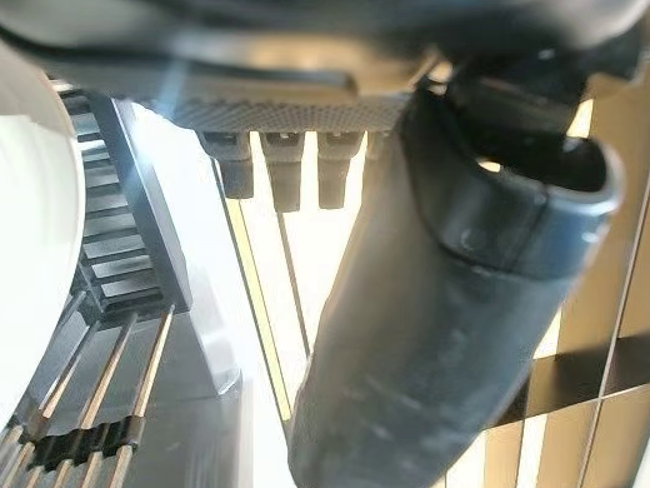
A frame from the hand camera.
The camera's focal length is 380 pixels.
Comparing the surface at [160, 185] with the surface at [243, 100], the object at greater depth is the surface at [160, 185].
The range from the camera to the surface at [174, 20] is 4.6 centimetres.
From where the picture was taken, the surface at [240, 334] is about 39.8 centimetres away.
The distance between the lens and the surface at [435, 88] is 5.3 centimetres.
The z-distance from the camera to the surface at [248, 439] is 36.3 centimetres.
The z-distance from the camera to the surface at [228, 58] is 5.0 centimetres.
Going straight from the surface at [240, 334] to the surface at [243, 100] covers 36.3 centimetres.
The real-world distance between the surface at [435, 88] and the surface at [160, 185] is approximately 28.0 centimetres.
